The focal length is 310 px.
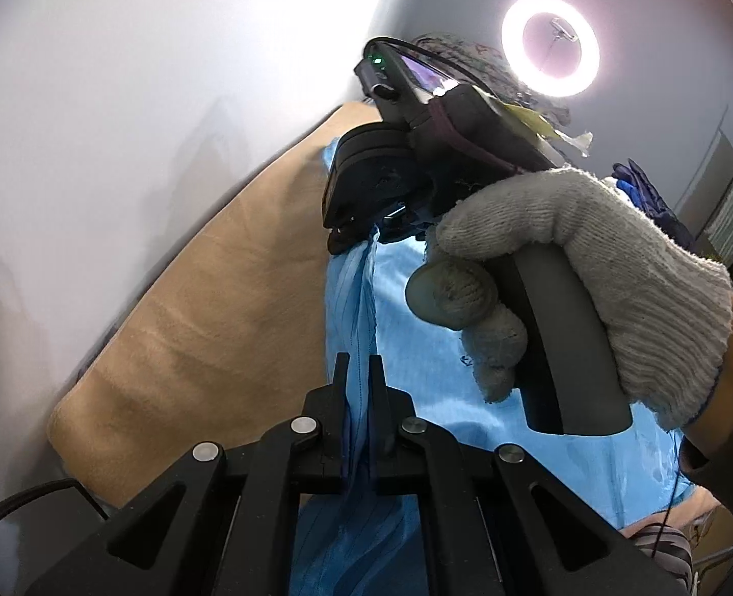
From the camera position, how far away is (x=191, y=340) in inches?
6.11

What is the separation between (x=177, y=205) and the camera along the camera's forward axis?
216 mm

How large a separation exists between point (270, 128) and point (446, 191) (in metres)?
0.322

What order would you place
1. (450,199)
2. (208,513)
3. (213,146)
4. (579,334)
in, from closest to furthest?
1. (208,513)
2. (579,334)
3. (450,199)
4. (213,146)

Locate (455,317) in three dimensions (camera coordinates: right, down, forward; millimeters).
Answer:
(28, 6, 94)

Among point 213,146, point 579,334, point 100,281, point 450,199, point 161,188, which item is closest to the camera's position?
point 579,334

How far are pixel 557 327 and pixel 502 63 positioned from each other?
4.212 ft

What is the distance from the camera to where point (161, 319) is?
15.5 centimetres

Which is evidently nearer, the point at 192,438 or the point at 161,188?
the point at 192,438

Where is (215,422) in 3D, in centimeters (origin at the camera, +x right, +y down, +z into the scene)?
(-7.4, 6.3, 13.3)

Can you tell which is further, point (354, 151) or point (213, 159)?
point (213, 159)

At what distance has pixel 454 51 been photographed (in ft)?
2.891

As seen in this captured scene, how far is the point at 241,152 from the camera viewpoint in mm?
287

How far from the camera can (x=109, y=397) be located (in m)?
0.116

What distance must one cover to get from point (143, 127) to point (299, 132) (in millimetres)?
300

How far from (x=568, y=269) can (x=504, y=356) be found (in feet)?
0.117

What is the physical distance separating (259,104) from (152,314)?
25.1 centimetres

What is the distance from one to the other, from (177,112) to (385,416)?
233 millimetres

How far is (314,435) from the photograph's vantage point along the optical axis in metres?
0.068

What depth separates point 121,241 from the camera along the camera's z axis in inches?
6.44

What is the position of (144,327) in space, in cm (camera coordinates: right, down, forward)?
(-12.9, 1.9, 14.7)

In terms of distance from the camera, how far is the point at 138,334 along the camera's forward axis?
143mm

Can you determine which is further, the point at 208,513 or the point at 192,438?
the point at 192,438
